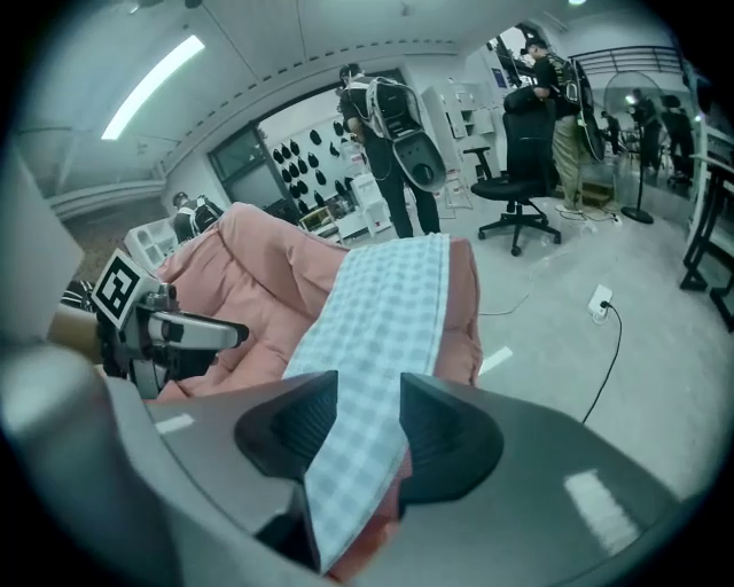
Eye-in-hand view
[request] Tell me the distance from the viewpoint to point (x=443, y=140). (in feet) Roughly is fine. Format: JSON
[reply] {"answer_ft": 7}
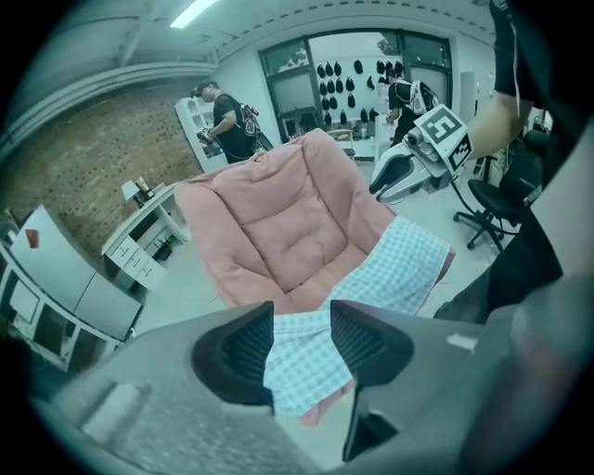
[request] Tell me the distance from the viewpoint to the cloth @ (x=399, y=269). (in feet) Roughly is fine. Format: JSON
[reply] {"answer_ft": 1}
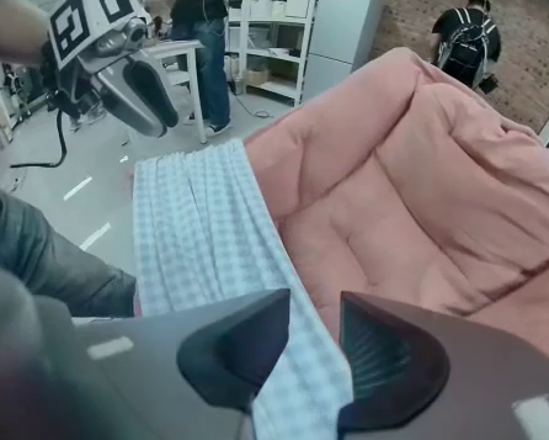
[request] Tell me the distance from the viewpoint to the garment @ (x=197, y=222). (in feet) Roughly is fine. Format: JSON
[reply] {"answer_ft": 1}
